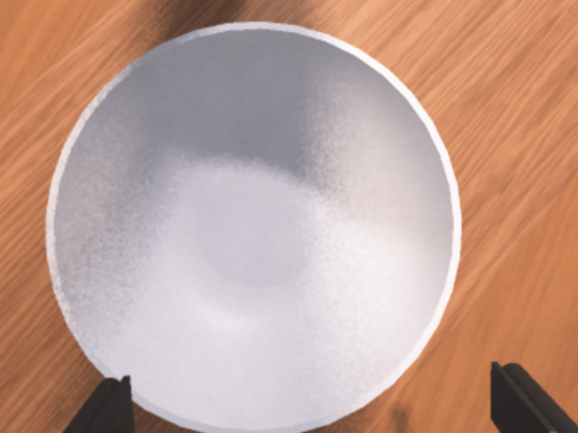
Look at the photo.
Operator: Seen from the camera, which is farther off, the bowl at 253,229 or pixel 409,99?
Robot: the bowl at 253,229
Operator: Tell me whether pixel 577,236 is closer to the camera than pixel 332,45.
Robot: no
Operator: i need the depth for pixel 83,145
Robot: 17.6 cm
Operator: Does the gap between the lens and pixel 212,286 exceed 30 cm?
Robot: no
